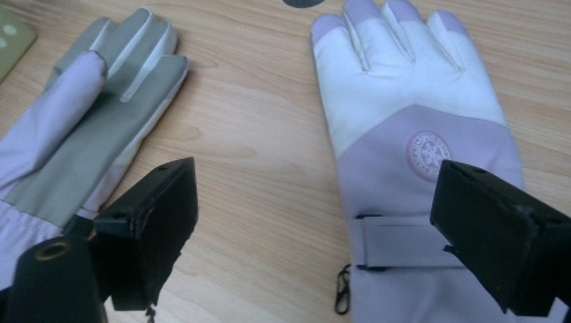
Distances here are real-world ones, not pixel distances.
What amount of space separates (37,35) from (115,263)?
0.357 m

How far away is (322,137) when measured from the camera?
0.220 metres

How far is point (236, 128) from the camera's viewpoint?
9.16 inches

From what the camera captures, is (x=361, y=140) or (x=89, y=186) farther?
(x=89, y=186)

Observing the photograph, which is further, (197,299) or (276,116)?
(276,116)

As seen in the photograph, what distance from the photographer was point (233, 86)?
0.807ft

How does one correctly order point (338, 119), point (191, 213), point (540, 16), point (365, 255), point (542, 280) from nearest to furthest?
point (542, 280), point (191, 213), point (365, 255), point (338, 119), point (540, 16)

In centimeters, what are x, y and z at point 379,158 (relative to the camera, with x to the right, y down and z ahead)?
(5.5, -0.2, 17.2)

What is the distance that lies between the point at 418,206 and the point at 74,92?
0.752 ft

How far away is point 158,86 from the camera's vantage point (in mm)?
230

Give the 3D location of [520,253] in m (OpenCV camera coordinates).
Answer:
(0.052, 0.020, 0.064)

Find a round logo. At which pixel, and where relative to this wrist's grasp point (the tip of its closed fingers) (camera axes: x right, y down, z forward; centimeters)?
[428, 154], offset (7.3, -1.1, 5.4)

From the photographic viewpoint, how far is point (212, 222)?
0.211 m

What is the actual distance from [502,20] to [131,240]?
0.295 meters

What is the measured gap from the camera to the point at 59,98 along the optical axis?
0.196 meters

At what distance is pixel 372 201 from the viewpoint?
0.169m

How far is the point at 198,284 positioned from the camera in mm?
198

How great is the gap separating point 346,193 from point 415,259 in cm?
5.1
